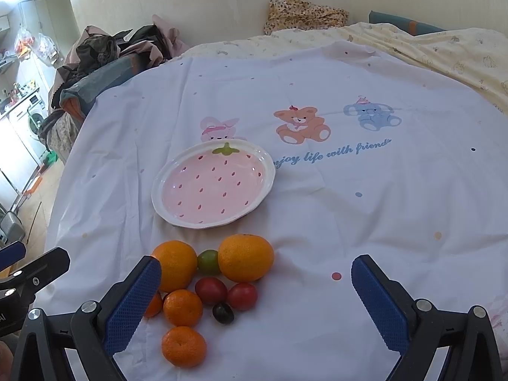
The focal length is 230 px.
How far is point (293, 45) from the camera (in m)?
0.91
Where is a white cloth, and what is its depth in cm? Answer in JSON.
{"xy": [378, 205], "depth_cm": 28.5}
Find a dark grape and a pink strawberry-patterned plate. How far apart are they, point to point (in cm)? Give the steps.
Dark grape: pixel (223, 313), depth ≈ 21.5 cm
Pink strawberry-patterned plate: pixel (161, 188), depth ≈ 36.3 cm
Difference across the image ≈ 18.1 cm
Depth difference = 36.3 − 21.5 = 14.8 cm
Distance = √(difference across the image² + depth difference²) = √(18.1² + 14.8²) = 23.4 cm
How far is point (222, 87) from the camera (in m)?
0.62
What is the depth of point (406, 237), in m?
0.24
